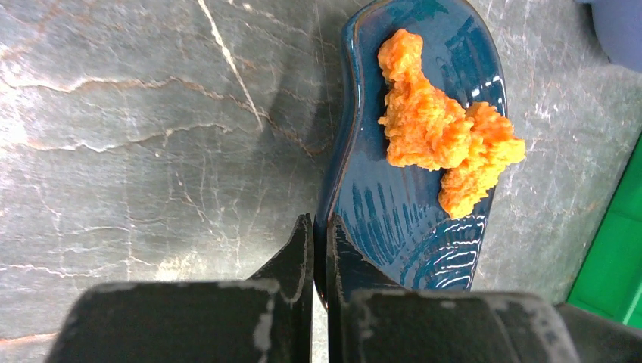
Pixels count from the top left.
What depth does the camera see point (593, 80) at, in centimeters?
31 centimeters
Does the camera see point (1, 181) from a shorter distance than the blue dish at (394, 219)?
yep
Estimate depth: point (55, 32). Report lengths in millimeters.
105 millimeters
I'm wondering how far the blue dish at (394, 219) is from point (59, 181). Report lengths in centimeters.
15 centimeters
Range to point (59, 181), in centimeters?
11 centimeters
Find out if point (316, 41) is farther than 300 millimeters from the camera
nope
